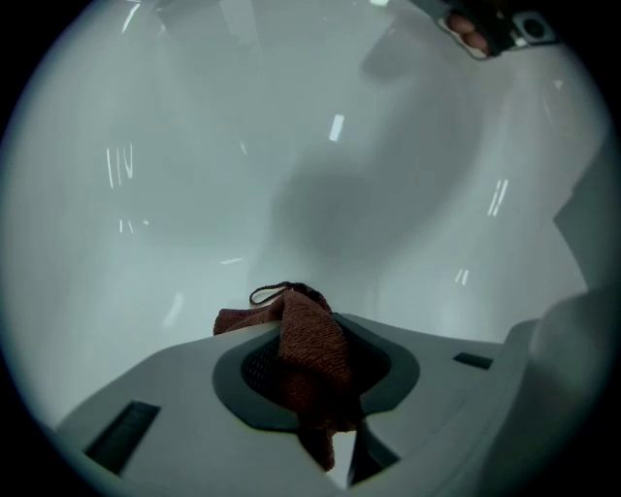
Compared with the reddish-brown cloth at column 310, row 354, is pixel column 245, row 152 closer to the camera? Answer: no
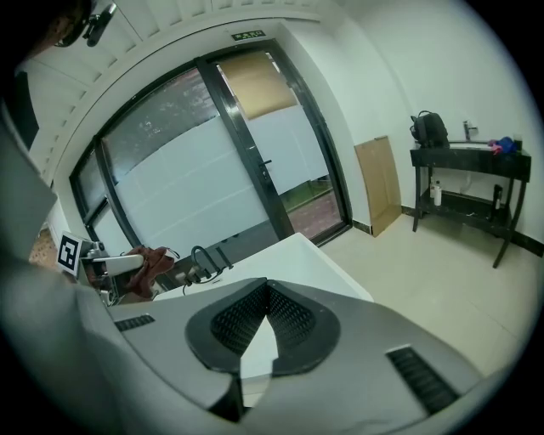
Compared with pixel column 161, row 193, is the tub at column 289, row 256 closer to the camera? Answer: yes
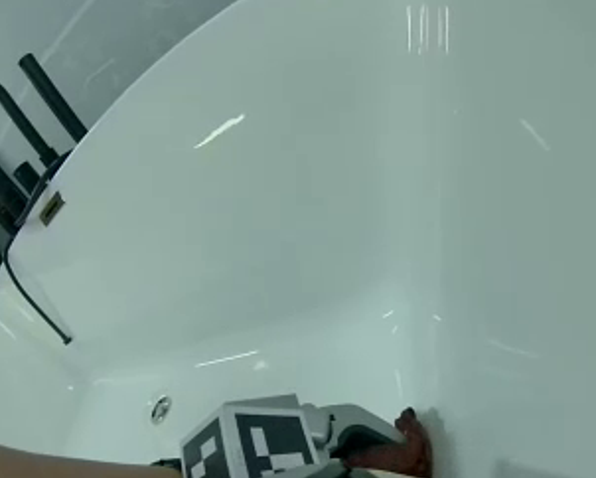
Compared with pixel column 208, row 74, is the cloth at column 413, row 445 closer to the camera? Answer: yes
